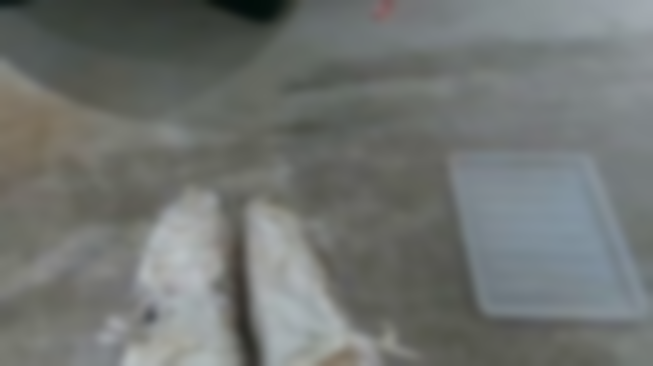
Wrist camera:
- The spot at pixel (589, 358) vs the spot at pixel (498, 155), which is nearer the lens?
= spot at pixel (589, 358)
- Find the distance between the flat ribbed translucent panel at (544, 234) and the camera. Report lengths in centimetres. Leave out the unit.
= 102.0
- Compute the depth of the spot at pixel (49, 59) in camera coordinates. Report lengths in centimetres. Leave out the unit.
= 123.5
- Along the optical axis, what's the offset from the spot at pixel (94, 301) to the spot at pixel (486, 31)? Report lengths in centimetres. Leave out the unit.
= 46.4
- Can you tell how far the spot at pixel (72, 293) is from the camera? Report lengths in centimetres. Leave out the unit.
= 88.9
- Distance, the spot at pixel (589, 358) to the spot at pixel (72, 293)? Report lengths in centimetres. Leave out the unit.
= 59.1
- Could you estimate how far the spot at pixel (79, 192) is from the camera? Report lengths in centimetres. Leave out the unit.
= 101.6
